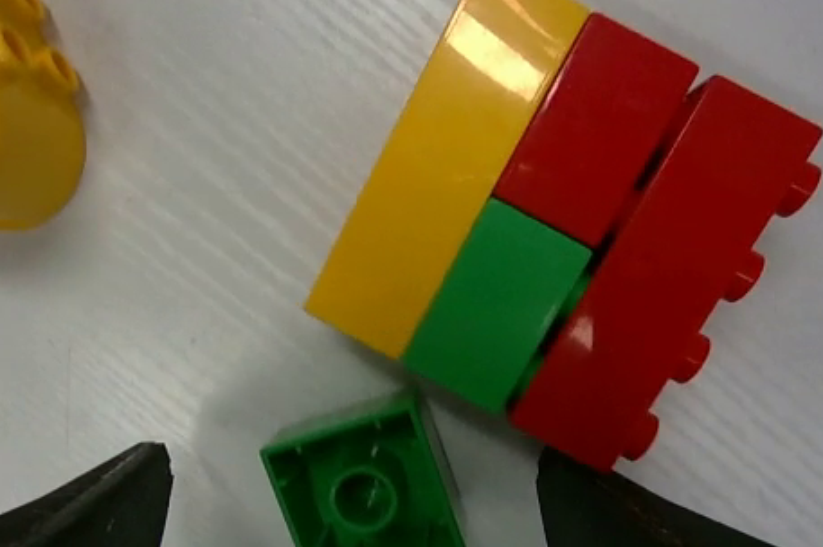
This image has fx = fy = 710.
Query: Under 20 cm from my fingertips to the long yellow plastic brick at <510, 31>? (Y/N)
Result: Y
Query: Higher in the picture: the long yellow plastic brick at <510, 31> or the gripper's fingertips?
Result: The long yellow plastic brick at <510, 31> is higher in the picture.
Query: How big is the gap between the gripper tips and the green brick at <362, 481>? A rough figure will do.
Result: About 1 cm straight-line.
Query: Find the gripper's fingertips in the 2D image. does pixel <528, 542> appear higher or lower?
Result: Pixel <528, 542> is lower in the 2D image.
